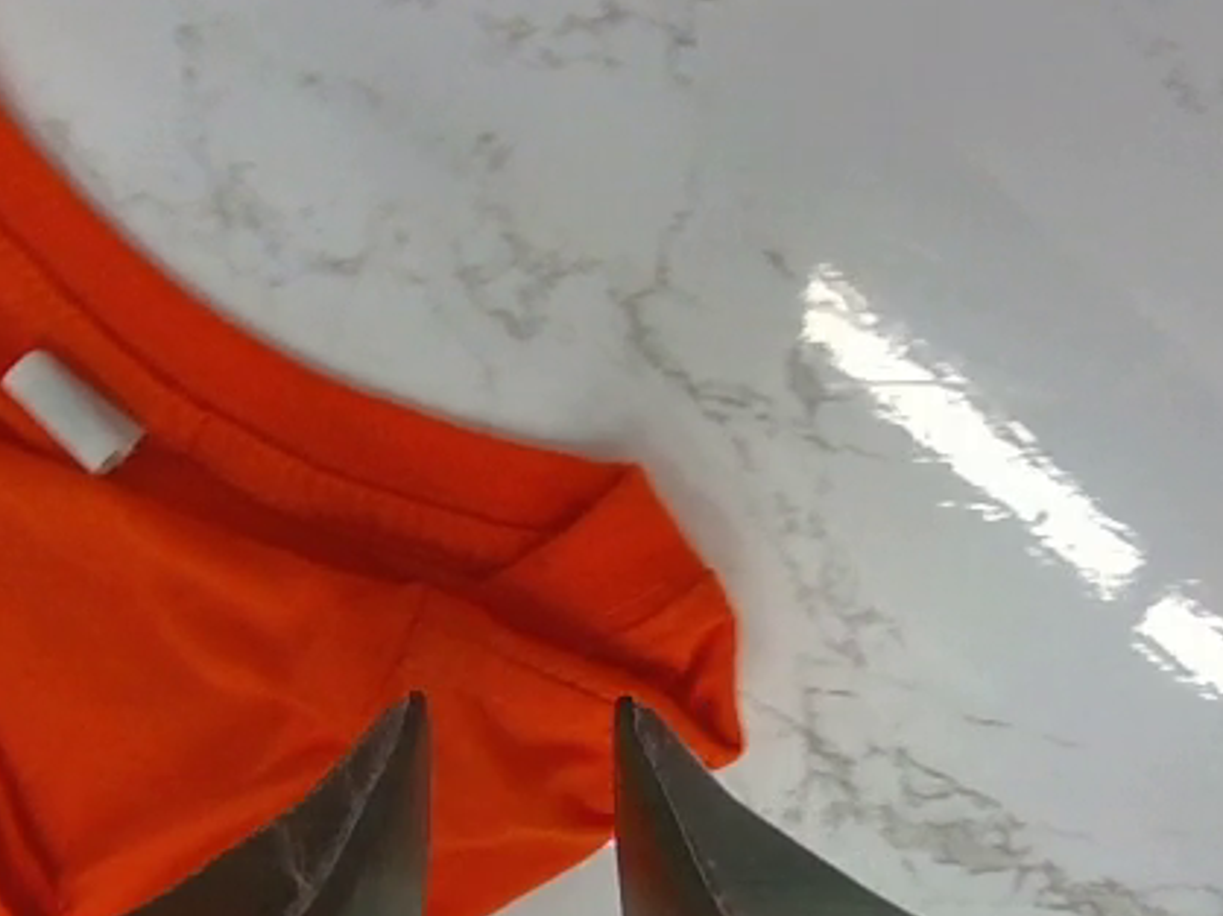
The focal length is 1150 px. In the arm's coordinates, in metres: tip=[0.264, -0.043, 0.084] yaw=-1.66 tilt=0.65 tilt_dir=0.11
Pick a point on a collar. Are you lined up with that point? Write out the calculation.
Collar: at (279, 466)
Going straight down, the gripper lands at: (573, 601)
Offset right in the image ≈ -0.057 m
Offset up in the image ≈ 0.024 m
Image right, in the arm's axes = (cos(yaw), sin(yaw)) = (cos(-1.66), sin(-1.66)) = (-0.089, -0.996)
Image up, in the arm's axes = (-sin(yaw), cos(yaw)) = (0.996, -0.089)
Move = offset right × image right + offset up × image up = -0.057 × (-0.089, -0.996) + 0.024 × (0.996, -0.089) = (0.029, 0.055) m
Goal = tip + move = (0.264, -0.043) + (0.029, 0.055) = (0.293, 0.012) m
Length of the move = √(0.029² + 0.055²) = 0.062 m
Lined up (within 0.02 m)? 0.062 ≥ 0.02, so no
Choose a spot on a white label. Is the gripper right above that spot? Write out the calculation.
White label: at (74, 411)
Going straight down, the gripper lands at: (573, 601)
Offset right in the image ≈ -0.095 m
Offset up in the image ≈ 0.035 m
Image right, in the arm's axes = (cos(yaw), sin(yaw)) = (cos(-1.66), sin(-1.66)) = (-0.089, -0.996)
Image up, in the arm's axes = (-sin(yaw), cos(yaw)) = (0.996, -0.089)
Move = offset right × image right + offset up × image up = -0.095 × (-0.089, -0.996) + 0.035 × (0.996, -0.089) = (0.043, 0.092) m
Goal = tip + move = (0.264, -0.043) + (0.043, 0.092) = (0.307, 0.049) m
Length of the move = √(0.043² + 0.092²) = 0.102 m
Lined up (within 0.02 m)? 0.102 ≥ 0.02, so no
